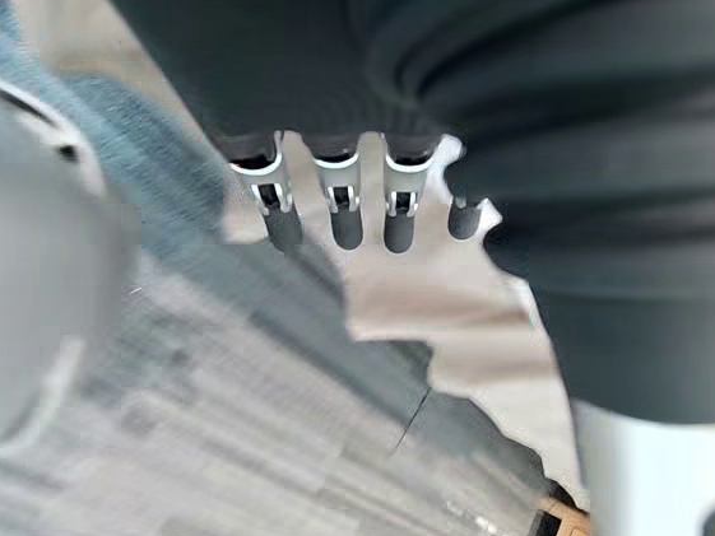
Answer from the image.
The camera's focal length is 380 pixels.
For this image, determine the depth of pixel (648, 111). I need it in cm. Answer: 4.5 cm.
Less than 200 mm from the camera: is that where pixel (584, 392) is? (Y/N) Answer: Y.
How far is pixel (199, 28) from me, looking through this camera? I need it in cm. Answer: 6.5 cm.
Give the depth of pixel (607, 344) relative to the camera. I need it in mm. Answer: 60 mm.
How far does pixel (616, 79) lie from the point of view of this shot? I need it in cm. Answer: 4.4 cm.
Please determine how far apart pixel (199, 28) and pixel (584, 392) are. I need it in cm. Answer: 9.1 cm.
